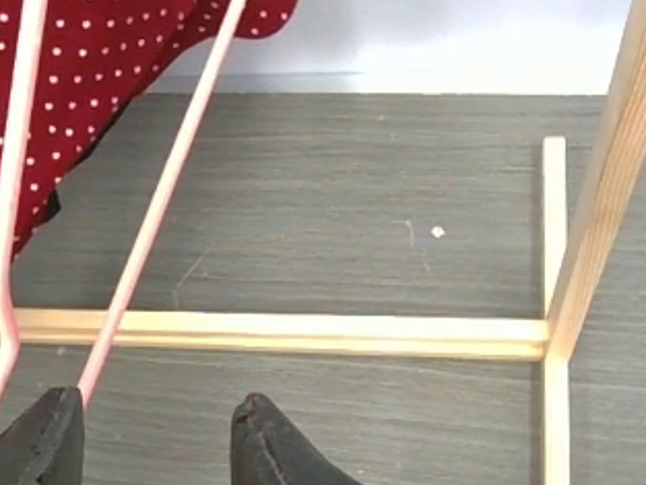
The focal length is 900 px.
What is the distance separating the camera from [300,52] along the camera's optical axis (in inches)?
25.73

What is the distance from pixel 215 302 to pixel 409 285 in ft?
0.415

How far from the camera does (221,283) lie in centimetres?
60.1

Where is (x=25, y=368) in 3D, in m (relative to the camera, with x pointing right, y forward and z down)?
(-0.205, 0.592, 0.087)

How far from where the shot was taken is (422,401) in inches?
21.64

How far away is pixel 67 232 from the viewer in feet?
2.078

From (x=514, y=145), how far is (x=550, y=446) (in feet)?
0.680

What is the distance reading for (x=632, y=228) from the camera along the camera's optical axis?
1.918ft

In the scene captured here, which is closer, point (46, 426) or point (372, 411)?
point (46, 426)

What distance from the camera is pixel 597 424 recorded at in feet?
1.749

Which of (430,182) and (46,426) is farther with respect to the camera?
(430,182)

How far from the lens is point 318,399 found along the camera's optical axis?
1.829 ft

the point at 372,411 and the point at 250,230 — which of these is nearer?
the point at 372,411

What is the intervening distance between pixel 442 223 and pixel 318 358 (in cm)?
11.9

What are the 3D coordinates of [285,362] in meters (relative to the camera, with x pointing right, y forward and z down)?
(-0.025, 0.572, 0.077)

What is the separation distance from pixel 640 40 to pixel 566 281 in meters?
0.181

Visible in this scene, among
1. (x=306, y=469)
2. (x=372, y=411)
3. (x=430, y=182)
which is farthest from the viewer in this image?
(x=430, y=182)

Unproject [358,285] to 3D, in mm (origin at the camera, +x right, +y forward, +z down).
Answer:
(21, 589, 28)

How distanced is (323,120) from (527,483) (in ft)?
0.919

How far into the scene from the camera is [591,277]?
1.392ft

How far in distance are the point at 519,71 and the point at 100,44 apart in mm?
334

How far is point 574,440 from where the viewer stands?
20.91 inches

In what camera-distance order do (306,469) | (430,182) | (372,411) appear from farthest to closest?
(430,182), (372,411), (306,469)
